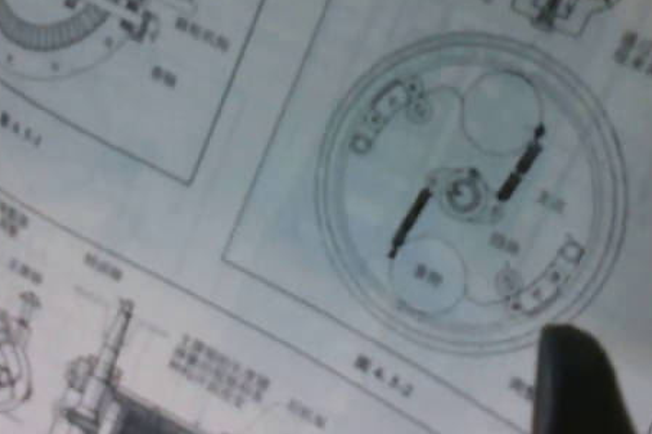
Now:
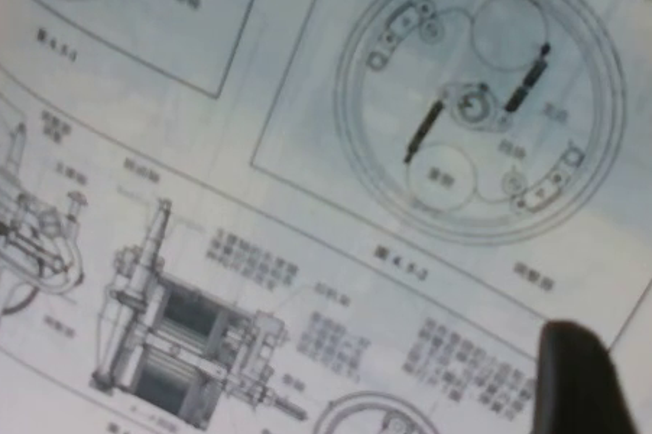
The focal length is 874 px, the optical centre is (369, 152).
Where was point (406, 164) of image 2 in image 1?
[391, 259]
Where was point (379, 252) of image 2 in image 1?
[359, 362]
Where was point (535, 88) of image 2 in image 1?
[529, 174]
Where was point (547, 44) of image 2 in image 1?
[541, 125]
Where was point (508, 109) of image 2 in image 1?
[500, 197]
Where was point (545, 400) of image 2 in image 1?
on the gripper
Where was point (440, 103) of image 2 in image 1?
[427, 191]
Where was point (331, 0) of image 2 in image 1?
[314, 78]
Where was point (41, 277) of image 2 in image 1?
out of view
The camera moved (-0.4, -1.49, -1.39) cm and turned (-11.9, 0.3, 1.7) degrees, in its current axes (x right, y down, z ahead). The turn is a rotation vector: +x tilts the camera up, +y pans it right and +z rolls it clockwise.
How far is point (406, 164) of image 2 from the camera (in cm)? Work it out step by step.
In image 1: (391, 259)
Lens distortion: small
Without the rotation = (391, 259) rotated by (11.9, -0.3, -1.7) degrees = (387, 76)
Disparity in y = 76 - 164 = -88 px
Pixels from centre = 76 - 152 = -76 px
Depth = (focal length × move down - pixels from centre × move ahead) / disparity = (874 × (-1.49) - (-76) × (-1.39)) / (-88) = (-1302.26 - 105.64) / (-88) = -1407.9 / (-88) = 16.0 cm
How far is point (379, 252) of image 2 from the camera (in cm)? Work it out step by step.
In image 1: (359, 362)
Lens distortion: small
Without the rotation = (359, 362) rotated by (11.9, -0.3, -1.7) degrees = (358, 177)
Disparity in y = 177 - 252 = -75 px
Pixels from centre = 177 - 152 = 25 px
Depth = (focal length × move down - pixels from centre × move ahead) / disparity = (874 × (-1.49) - 25 × (-1.39)) / (-75) = (-1302.26 - (-34.75)) / (-75) = -1267.51 / (-75) = 16.9 cm
